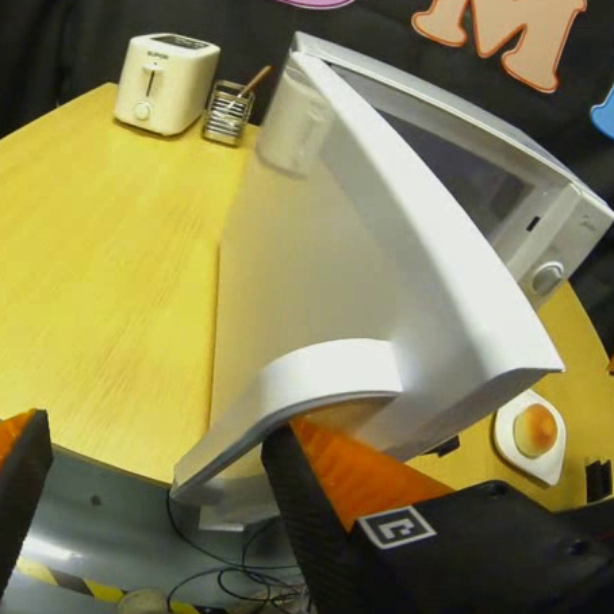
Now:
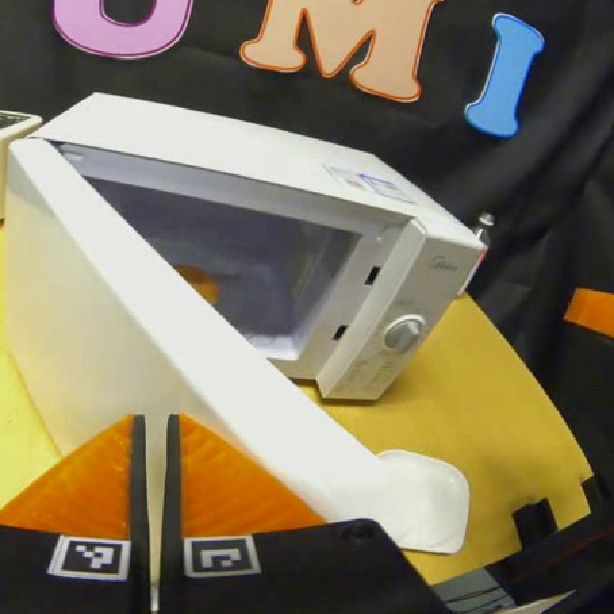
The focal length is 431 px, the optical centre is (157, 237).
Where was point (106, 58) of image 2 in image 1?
[283, 5]
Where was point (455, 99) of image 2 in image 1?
[584, 99]
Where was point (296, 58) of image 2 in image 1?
[459, 35]
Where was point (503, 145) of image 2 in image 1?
out of view
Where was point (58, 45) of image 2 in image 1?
out of view
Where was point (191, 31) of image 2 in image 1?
out of view
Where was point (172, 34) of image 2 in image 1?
out of view
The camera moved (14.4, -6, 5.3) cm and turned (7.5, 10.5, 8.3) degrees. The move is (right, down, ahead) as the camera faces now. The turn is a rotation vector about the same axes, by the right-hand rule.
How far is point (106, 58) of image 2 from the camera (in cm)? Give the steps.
In image 1: (283, 5)
Lens distortion: too large to triangulate
Estimated depth: about 75.8 cm
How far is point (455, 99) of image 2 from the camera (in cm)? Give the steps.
In image 1: (584, 99)
Lens distortion: too large to triangulate
Estimated depth: about 64.9 cm
